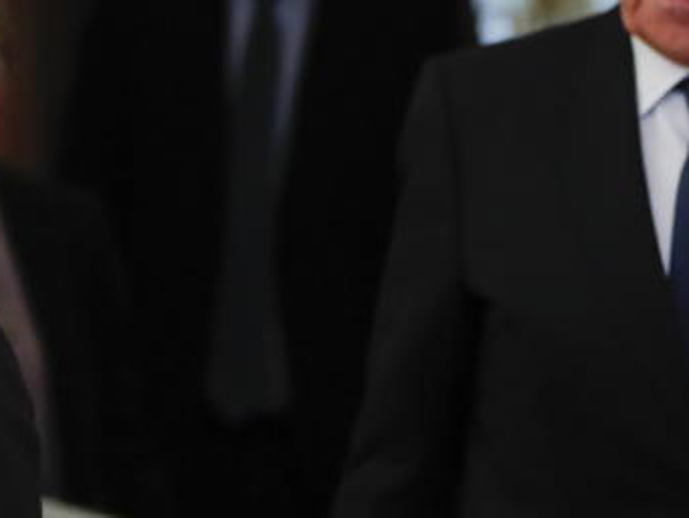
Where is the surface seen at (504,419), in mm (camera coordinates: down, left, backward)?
(151, -150, -5008)

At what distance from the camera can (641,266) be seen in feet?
16.1

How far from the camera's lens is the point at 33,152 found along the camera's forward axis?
45.3ft

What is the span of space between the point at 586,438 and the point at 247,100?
5.51m

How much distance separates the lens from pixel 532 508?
4.97 metres

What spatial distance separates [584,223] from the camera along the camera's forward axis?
196 inches

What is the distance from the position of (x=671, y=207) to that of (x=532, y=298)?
160mm

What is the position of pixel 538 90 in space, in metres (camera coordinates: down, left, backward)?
(-0.16, -0.19, -5.15)

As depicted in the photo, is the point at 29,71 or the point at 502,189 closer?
the point at 502,189

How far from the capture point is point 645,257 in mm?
4916

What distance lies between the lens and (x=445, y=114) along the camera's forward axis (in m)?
5.22

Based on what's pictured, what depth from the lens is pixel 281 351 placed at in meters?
9.93

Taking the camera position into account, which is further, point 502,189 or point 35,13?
point 35,13

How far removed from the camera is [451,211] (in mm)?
5124

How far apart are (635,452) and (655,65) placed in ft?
1.43

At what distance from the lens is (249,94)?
10401 mm

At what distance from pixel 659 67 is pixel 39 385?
3401 mm

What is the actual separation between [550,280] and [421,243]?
0.21m

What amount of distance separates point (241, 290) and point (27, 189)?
1655 mm

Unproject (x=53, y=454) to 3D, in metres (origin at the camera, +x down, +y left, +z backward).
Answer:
(0.31, 0.46, -8.41)
